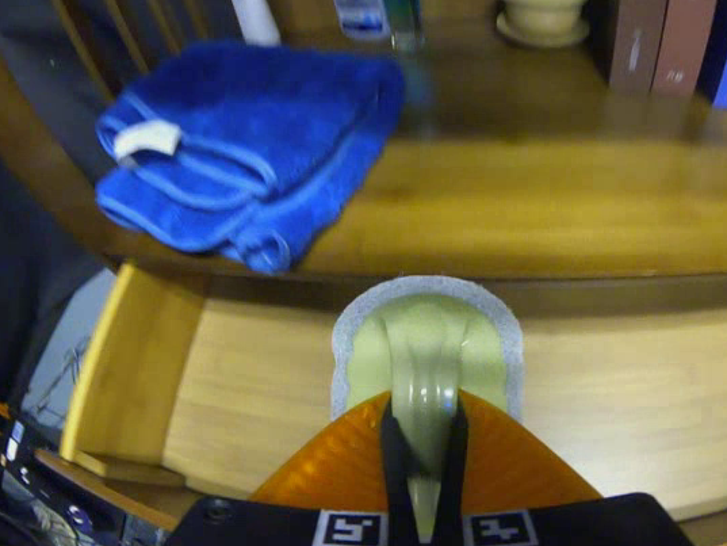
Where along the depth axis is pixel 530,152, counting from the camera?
Maybe 25.4 centimeters.

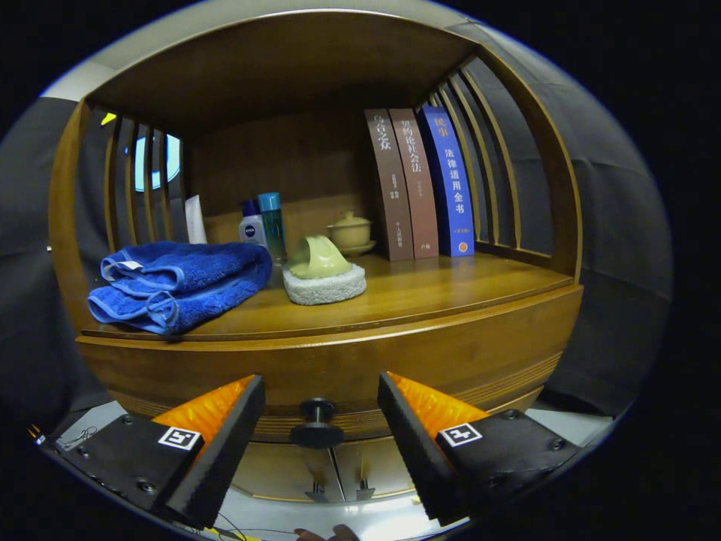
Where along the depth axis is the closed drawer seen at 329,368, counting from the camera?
Maybe 13.2 centimeters.

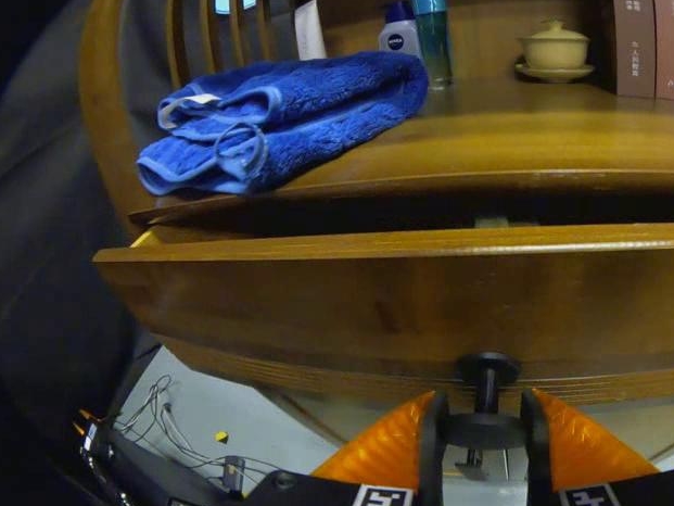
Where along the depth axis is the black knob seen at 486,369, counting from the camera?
Maybe 11.5 centimeters.

